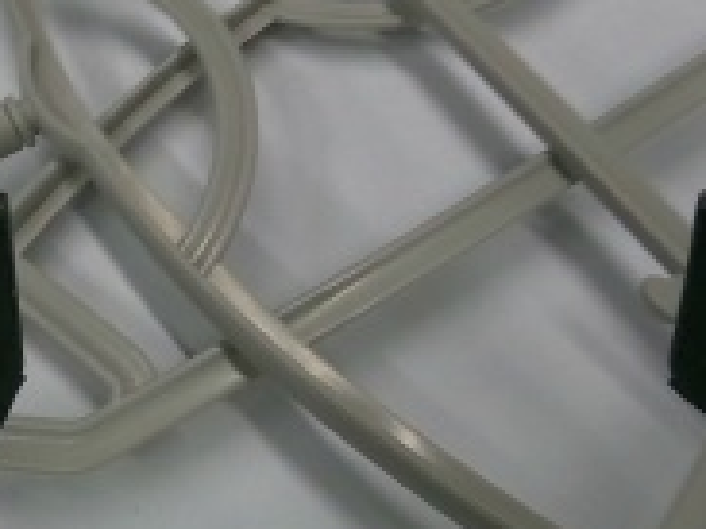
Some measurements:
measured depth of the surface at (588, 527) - 175 millimeters
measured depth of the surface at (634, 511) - 176 millimeters
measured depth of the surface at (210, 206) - 183 millimeters
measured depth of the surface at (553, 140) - 196 millimeters
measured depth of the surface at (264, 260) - 199 millimeters
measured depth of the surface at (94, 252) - 198 millimeters
